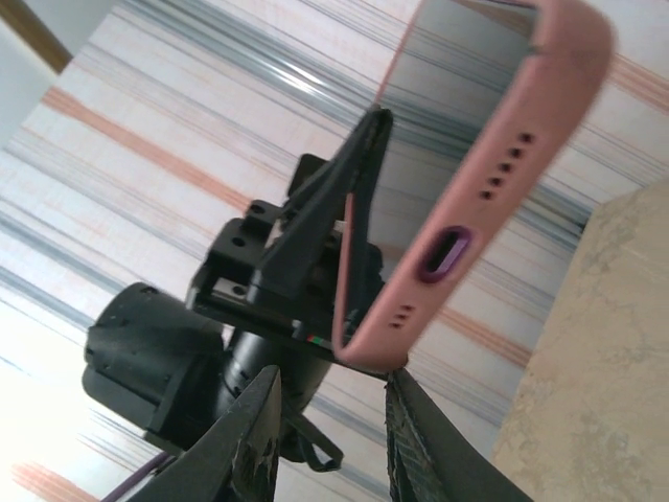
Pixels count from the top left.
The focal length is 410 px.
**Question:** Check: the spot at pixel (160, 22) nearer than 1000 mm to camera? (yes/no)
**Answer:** yes

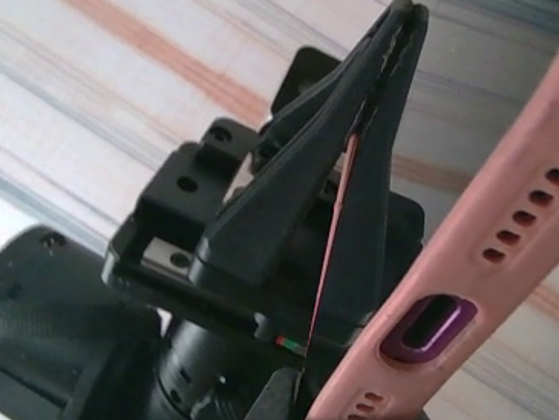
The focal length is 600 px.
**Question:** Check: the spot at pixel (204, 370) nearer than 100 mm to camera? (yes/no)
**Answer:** no

